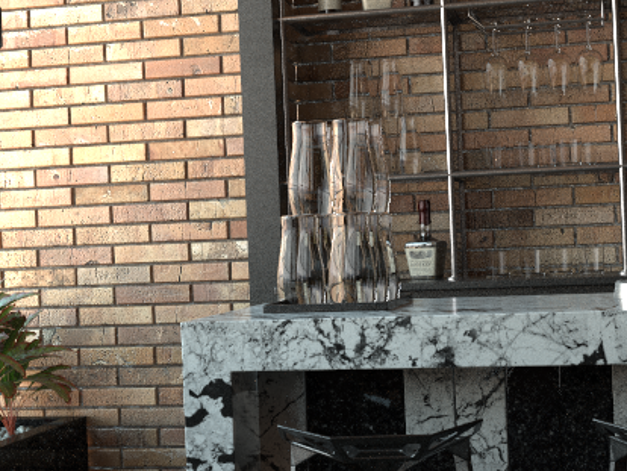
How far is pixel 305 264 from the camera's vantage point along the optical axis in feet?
9.50

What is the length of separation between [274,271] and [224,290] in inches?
7.6

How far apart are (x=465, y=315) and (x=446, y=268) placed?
2.36 meters

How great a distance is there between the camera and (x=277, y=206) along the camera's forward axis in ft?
15.2

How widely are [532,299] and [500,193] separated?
6.08 ft

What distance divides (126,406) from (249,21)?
1.43 m

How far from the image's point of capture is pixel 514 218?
4.88 m

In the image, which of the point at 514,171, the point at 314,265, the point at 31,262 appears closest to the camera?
the point at 314,265

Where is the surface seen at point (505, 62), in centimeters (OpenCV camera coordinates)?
(65, -58, 456)

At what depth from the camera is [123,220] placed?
15.6 ft

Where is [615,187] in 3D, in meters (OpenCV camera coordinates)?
(1.07, -0.17, 4.79)

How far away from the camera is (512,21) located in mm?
4867

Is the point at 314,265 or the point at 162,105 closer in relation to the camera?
the point at 314,265

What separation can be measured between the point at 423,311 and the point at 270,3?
2.15m

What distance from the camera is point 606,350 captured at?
99.1 inches

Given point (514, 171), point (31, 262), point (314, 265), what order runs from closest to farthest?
1. point (314, 265)
2. point (514, 171)
3. point (31, 262)

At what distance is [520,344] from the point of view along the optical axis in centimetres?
255

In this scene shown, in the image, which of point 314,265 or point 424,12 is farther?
point 424,12

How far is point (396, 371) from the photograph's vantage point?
2806 mm

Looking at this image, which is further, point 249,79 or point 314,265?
point 249,79

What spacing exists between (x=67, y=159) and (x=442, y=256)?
138 centimetres

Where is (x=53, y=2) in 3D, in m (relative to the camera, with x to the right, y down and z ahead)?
(-0.93, -0.84, 4.81)

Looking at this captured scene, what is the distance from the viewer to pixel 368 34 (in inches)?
197
